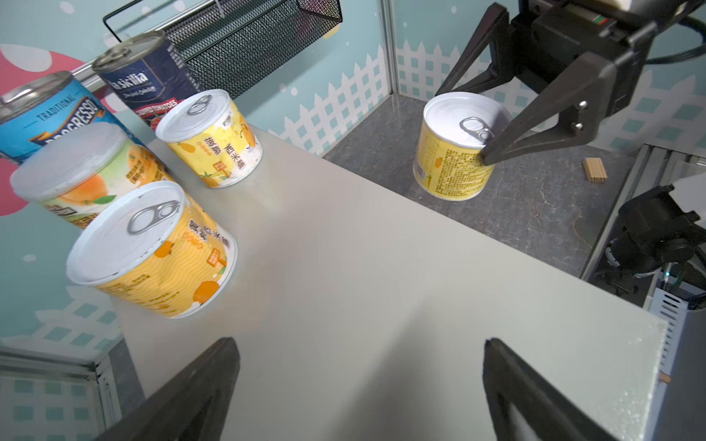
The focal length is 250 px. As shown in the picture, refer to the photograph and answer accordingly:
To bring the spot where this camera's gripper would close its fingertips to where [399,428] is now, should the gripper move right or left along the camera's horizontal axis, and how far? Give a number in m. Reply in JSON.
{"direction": "right", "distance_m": 0.021}

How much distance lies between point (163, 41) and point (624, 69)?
14.85 inches

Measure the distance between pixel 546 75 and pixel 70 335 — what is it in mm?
956

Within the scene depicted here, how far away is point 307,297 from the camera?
17.1cm

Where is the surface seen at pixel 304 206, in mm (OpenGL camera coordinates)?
(-48, 5, -222)

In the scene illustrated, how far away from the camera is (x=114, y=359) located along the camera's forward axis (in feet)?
1.888

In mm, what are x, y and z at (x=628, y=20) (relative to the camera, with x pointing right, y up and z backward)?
(161, 107, -146)

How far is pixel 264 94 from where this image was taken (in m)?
0.650

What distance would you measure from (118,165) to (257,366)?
0.178 m

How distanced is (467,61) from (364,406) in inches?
10.16

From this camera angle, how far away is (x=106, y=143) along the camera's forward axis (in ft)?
0.606

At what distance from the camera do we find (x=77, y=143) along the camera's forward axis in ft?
0.616

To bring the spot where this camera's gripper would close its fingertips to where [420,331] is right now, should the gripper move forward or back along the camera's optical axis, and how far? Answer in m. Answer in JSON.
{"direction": "forward", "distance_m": 0.049}

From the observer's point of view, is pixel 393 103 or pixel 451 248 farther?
pixel 393 103

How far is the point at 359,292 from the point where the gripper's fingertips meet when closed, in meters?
0.071

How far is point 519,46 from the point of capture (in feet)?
0.727

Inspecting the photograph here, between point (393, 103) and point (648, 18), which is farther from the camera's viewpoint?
point (393, 103)

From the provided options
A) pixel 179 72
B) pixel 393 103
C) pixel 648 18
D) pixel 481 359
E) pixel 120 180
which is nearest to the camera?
pixel 481 359

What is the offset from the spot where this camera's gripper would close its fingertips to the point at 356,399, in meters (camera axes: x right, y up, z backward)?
(0.000, -0.043, -0.038)

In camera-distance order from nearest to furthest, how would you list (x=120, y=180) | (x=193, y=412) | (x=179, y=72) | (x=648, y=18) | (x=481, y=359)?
1. (x=193, y=412)
2. (x=481, y=359)
3. (x=648, y=18)
4. (x=120, y=180)
5. (x=179, y=72)

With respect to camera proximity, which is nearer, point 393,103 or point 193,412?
point 193,412

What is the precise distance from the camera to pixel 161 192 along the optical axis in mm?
178

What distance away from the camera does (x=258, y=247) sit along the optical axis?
20.7 centimetres

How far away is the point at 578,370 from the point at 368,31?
3.021 feet

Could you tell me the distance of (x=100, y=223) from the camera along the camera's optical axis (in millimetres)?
171

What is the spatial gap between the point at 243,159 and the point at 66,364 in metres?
0.734

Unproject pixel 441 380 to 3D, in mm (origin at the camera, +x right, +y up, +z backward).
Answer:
(44, -82, -128)
